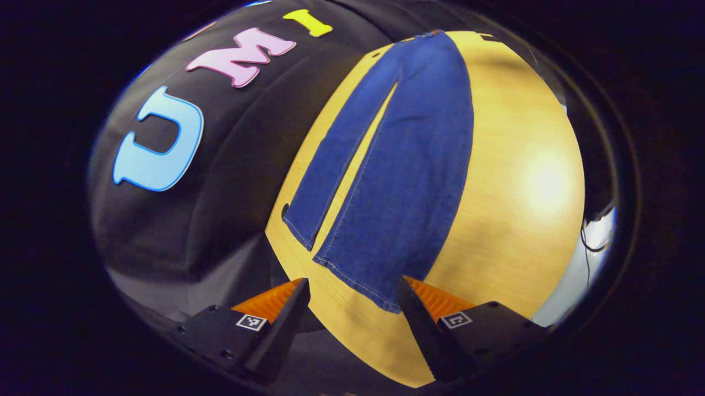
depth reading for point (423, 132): 0.250 metres.
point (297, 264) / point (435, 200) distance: 0.345 metres.
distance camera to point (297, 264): 0.385 metres.
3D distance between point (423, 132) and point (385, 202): 0.145 metres.
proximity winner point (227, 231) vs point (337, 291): Point (337, 291).
